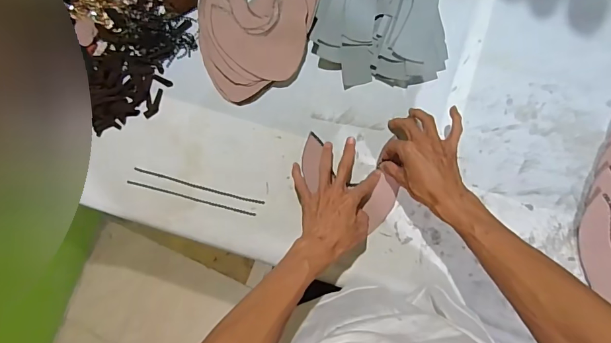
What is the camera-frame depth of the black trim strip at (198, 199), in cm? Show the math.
Edge pixels: (126, 182), (255, 215)
Real size across the view ≈ 22.8 cm
Size in pixels = sqrt((255 - 126)^2 + (215 - 182)^2) = 133 px
Focal length ≈ 390 px
Distance from the camera = focal length * real size / size in pixels = 390 * 22.8 / 133 = 66.9 cm
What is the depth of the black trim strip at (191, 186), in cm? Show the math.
Edge pixels: (133, 169), (264, 204)
Real size across the view ≈ 23.3 cm
Size in pixels = sqrt((264 - 133)^2 + (204 - 169)^2) = 136 px
Distance from the camera = focal length * real size / size in pixels = 390 * 23.3 / 136 = 66.8 cm
